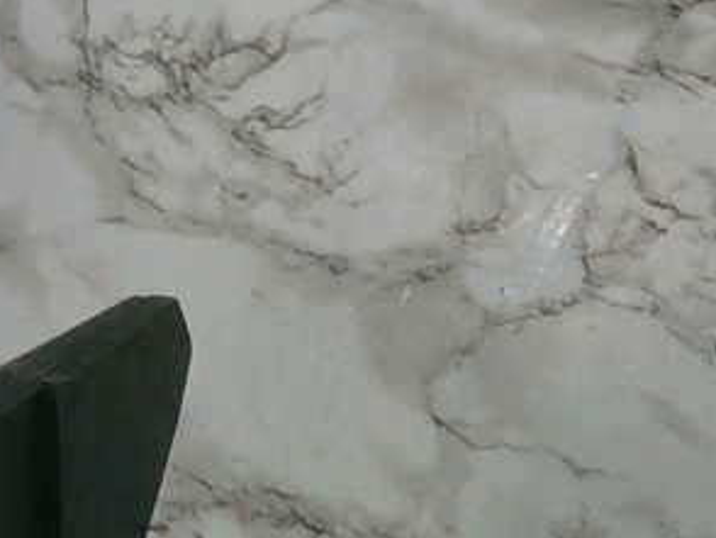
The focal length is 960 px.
Q: At what distance from the camera does pixel [62, 251] appear? Answer in centimetres. Number only.
A: 36.0
Q: What's the 3D distance pixel [349, 247] to pixel [62, 251]? Answer in centimetres. Number only.
A: 11.4
Q: Please report the distance between the lens and pixel [432, 471]. Answer in centimetres. Number only.
A: 28.5
